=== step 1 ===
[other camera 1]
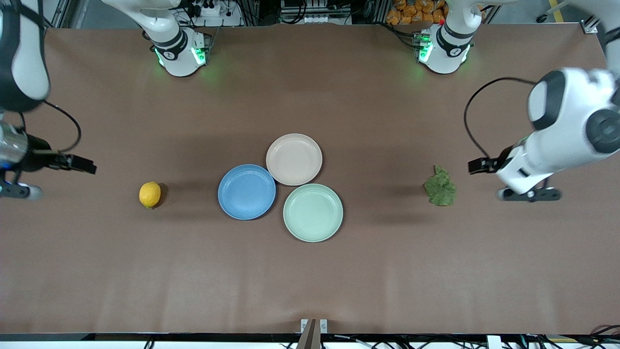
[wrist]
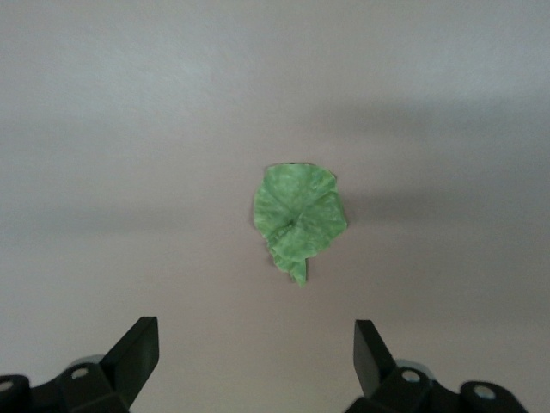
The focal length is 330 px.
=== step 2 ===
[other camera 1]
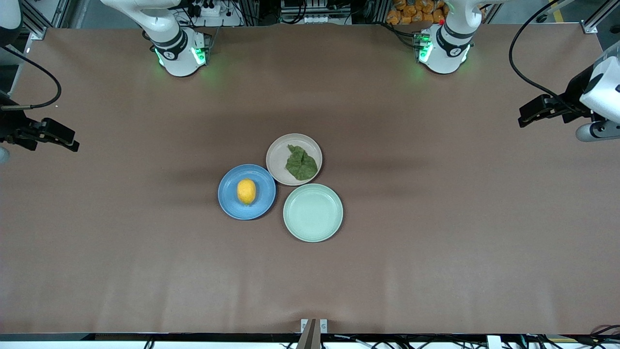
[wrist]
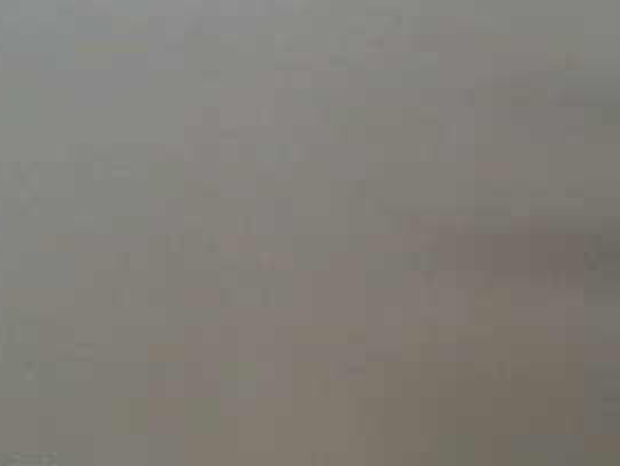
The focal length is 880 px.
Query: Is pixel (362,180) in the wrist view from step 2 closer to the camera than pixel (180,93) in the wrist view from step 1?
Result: nope
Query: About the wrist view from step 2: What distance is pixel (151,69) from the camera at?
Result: 59.6 cm
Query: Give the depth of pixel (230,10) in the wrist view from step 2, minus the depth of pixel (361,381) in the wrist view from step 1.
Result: 44.2 cm
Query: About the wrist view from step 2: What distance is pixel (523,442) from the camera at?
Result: 64.5 cm
